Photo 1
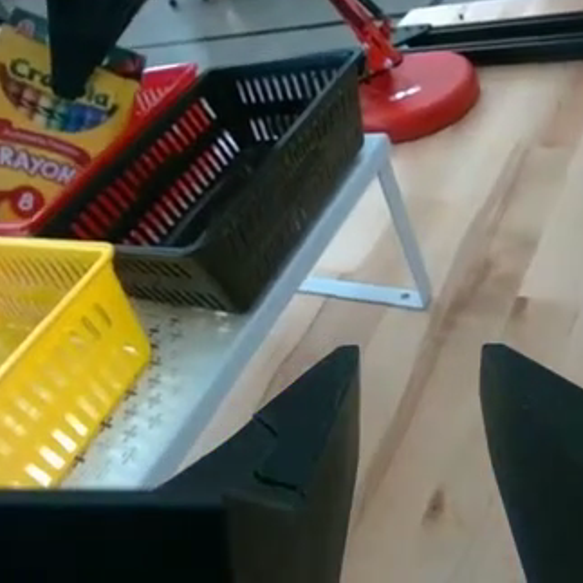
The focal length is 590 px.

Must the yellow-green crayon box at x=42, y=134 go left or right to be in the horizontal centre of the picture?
Right.
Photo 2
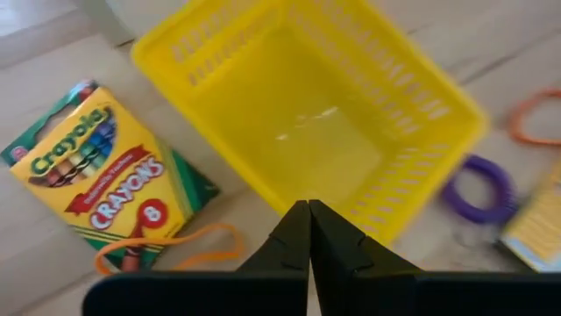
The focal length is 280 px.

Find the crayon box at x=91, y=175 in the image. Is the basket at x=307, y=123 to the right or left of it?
Right.
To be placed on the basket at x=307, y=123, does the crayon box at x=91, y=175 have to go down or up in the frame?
Up.
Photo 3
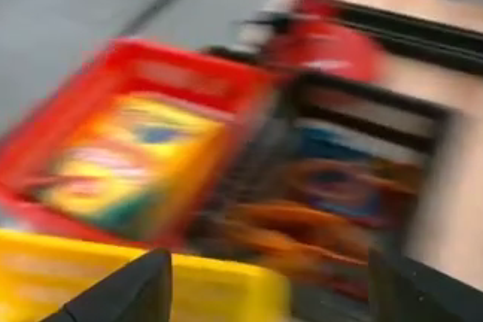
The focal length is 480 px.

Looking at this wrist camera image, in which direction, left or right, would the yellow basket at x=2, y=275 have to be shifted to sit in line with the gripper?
Right.
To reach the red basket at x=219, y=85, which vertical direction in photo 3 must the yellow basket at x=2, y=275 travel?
Up.
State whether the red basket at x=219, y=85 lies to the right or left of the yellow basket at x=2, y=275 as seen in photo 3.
Right.
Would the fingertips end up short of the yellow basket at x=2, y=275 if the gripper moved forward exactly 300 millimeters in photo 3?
No.
